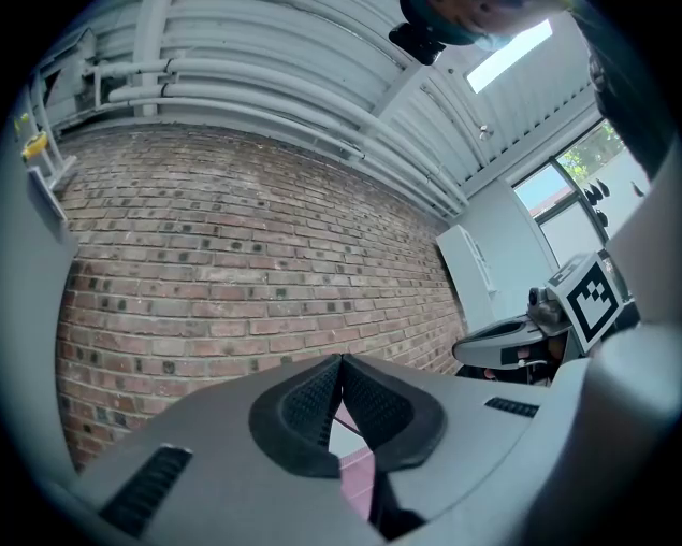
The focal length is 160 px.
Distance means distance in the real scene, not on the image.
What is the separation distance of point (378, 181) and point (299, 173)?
92.4 cm

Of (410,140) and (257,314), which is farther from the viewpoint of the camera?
(410,140)

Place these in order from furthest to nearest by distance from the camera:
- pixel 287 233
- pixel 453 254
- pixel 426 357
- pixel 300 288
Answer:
pixel 453 254, pixel 426 357, pixel 287 233, pixel 300 288

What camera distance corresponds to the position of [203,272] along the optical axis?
17.31 inches

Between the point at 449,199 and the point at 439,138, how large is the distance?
2.536 ft

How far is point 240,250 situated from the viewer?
536mm

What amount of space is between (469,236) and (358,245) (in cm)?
136.9

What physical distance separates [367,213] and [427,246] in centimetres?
74.4

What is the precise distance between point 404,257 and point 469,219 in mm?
1823

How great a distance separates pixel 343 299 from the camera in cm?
69.0

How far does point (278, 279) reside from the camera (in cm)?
57.4

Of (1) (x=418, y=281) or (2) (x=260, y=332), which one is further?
(1) (x=418, y=281)

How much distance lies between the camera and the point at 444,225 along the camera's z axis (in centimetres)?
217.0

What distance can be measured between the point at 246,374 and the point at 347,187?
1.22 m

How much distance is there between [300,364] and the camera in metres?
0.09

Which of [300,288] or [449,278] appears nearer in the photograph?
[300,288]

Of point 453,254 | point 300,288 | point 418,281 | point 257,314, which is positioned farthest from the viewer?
point 453,254

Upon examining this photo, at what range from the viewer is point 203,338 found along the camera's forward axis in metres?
0.37

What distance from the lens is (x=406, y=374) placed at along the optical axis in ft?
0.25

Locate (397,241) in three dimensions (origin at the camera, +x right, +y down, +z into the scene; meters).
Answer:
(0.420, -0.235, 1.148)

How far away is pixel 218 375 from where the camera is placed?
1.154ft

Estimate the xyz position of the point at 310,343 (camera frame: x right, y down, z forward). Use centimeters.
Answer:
(-10.6, 24.9, 53.9)

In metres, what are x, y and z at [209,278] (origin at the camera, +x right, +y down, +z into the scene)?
(-0.428, 0.019, 0.445)
